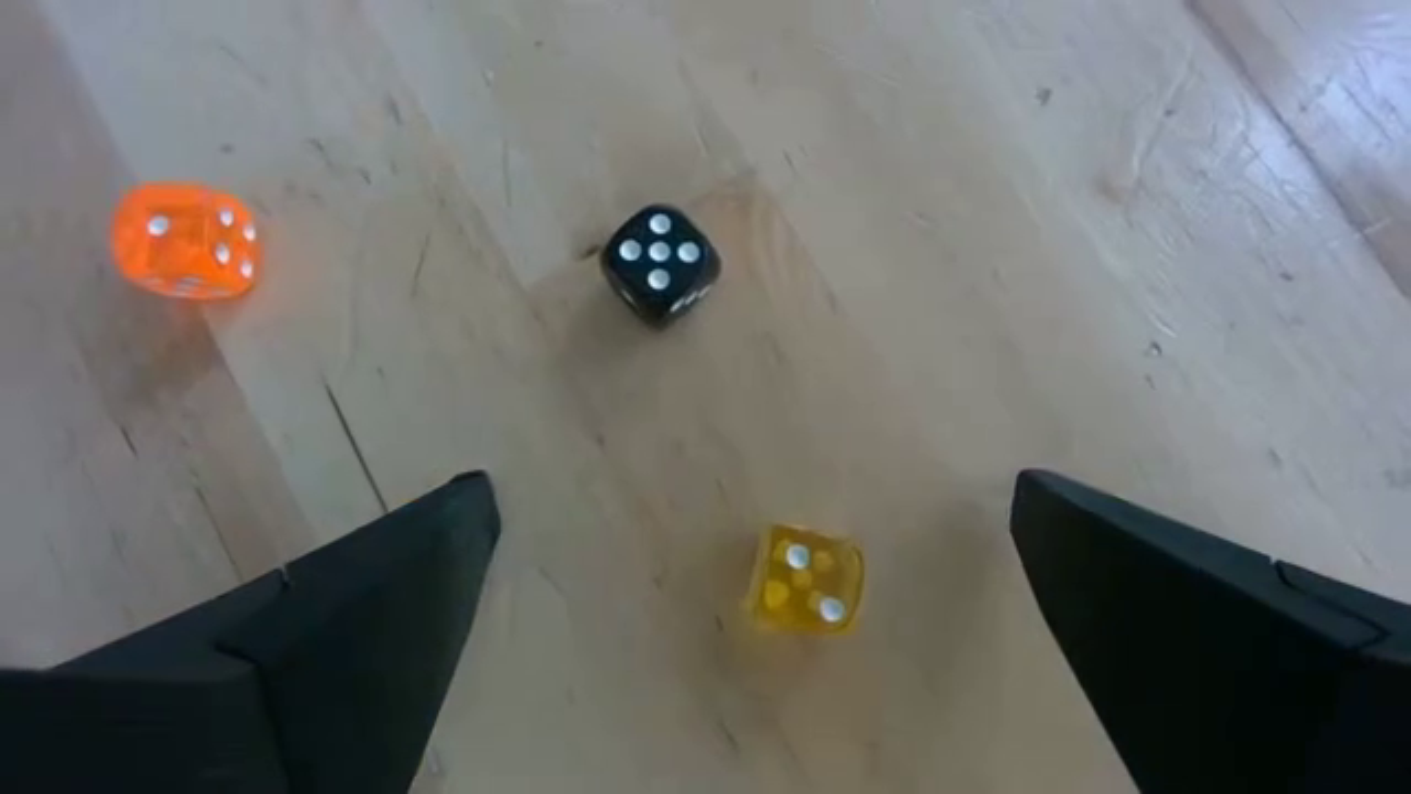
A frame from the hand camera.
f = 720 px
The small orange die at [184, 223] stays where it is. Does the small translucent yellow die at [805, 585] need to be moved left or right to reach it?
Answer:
left
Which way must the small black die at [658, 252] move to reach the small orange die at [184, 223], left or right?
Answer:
left
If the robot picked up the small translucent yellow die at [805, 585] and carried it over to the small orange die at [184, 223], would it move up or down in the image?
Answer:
up
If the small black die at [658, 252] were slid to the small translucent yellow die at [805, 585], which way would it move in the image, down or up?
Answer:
down
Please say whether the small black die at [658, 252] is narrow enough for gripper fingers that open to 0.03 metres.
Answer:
yes
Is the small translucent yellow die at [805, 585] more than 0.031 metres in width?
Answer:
no
